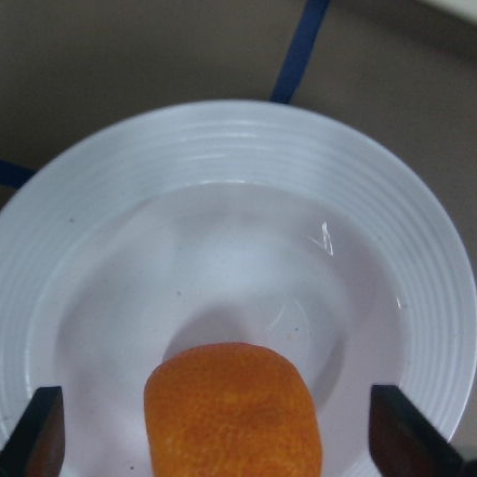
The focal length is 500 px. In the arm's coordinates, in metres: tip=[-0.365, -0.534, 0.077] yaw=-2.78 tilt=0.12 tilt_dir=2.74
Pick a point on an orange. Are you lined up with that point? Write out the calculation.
Orange: at (236, 412)
Where the gripper would land: (197, 350)
Offset right in the picture ≈ 0.010 m
Offset up in the picture ≈ -0.015 m
Picture right, in the arm's axes = (cos(yaw), sin(yaw)) = (cos(-2.78), sin(-2.78)) = (-0.935, -0.354)
Picture up, in the arm's axes = (-sin(yaw), cos(yaw)) = (0.354, -0.935)
Move = offset right * picture right + offset up * picture up = 0.010 * (-0.935, -0.354) + (-0.015) * (0.354, -0.935) = (-0.015, 0.010) m
New position = tip + move = (-0.365, -0.534) + (-0.015, 0.010) = (-0.380, -0.524) m
Distance to move = sqrt((-0.015)^2 + 0.010^2) = 0.018 m
Lined up (within 0.02 m)? 0.018 < 0.02, so yes
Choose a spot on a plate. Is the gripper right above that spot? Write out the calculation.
Plate: at (202, 132)
Where the gripper would land: (197, 350)
Offset right in the picture ≈ 0.004 m
Offset up in the picture ≈ 0.083 m
Picture right, in the arm's axes = (cos(yaw), sin(yaw)) = (cos(-2.78), sin(-2.78)) = (-0.935, -0.354)
Picture up, in the arm's axes = (-sin(yaw), cos(yaw)) = (0.354, -0.935)
Move = offset right * picture right + offset up * picture up = 0.004 * (-0.935, -0.354) + 0.083 * (0.354, -0.935) = (0.026, -0.079) m
New position = tip + move = (-0.365, -0.534) + (0.026, -0.079) = (-0.339, -0.613) m
Distance to move = sqrt(0.026^2 + (-0.079)^2) = 0.083 m
Lined up (within 0.02 m)? 0.083 >= 0.02, so no
